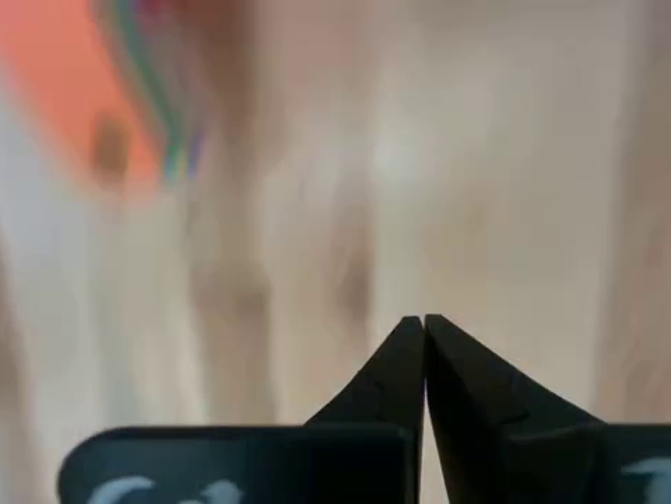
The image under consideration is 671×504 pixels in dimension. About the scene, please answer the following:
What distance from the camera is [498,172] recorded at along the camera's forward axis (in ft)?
0.52

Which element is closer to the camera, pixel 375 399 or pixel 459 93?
pixel 375 399

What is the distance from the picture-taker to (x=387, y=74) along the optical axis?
0.16 meters

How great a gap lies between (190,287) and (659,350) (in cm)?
18.9

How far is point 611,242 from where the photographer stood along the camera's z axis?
0.502 feet

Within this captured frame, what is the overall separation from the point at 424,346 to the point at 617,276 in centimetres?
11.1

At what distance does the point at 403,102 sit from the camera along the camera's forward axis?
162 mm

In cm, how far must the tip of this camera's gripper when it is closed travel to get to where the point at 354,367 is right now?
8.7

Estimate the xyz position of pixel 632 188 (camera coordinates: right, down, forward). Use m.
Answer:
(0.103, -0.022, 0.148)

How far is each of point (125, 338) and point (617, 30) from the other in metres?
0.23

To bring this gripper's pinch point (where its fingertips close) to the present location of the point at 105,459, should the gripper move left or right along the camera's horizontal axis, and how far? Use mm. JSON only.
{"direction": "left", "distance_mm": 39}

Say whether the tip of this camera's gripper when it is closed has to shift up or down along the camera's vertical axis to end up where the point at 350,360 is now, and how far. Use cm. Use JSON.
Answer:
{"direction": "down", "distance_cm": 2.5}

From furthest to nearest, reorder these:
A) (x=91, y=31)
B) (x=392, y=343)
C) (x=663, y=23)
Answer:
(x=663, y=23) > (x=91, y=31) > (x=392, y=343)

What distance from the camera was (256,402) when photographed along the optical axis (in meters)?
0.20

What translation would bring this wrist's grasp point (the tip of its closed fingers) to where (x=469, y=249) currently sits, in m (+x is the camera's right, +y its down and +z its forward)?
(0.030, -0.021, 0.059)

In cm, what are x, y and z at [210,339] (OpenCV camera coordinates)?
(-5.4, 3.8, 20.4)

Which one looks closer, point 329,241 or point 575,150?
point 575,150

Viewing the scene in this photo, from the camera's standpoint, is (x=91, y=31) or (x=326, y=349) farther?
(x=326, y=349)

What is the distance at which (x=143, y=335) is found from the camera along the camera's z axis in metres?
0.21

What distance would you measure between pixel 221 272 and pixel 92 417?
10.7 centimetres

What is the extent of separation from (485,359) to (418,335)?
1.6 centimetres

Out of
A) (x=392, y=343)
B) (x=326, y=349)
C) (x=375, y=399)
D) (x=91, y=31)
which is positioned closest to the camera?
(x=375, y=399)

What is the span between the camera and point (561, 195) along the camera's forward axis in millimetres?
155

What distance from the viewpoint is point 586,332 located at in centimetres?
16.2

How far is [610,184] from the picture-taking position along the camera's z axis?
0.15 metres

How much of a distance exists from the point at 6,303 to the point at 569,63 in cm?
26.3

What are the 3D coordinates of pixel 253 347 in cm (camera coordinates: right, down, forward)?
(-3.5, 4.2, 20.0)
